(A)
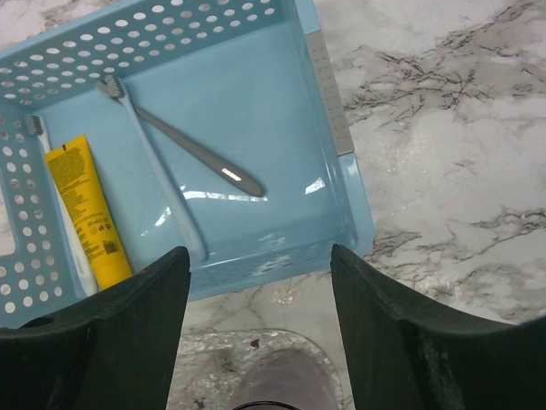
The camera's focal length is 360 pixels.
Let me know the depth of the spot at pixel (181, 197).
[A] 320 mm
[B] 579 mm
[A]
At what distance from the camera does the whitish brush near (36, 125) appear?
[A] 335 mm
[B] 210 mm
[A]
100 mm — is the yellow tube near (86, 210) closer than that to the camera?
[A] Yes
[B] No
[B]
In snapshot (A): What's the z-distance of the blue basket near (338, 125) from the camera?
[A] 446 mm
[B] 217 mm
[B]
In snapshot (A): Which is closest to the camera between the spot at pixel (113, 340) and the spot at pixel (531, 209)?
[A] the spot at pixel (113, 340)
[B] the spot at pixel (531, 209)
[A]
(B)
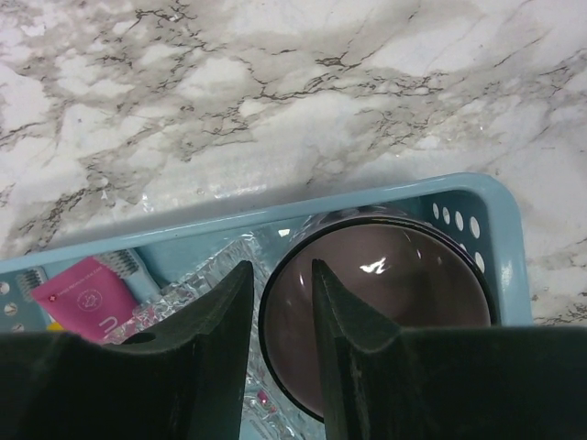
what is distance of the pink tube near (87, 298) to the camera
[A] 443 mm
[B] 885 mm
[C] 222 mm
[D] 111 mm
[C]
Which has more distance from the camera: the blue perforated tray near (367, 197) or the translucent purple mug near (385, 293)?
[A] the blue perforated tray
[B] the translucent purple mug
[B]
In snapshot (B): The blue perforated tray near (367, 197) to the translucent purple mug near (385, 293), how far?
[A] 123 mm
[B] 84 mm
[B]
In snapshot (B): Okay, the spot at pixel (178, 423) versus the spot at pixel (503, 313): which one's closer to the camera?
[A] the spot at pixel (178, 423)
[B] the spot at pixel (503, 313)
[A]
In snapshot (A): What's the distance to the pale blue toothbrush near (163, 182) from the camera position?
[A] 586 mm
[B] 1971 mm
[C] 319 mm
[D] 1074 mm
[C]
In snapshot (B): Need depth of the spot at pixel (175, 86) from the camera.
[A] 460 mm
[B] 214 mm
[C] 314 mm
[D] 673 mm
[B]
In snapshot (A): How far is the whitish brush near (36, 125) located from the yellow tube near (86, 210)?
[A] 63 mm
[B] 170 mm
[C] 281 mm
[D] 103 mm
[D]
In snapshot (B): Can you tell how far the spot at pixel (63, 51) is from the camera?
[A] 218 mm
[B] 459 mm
[A]
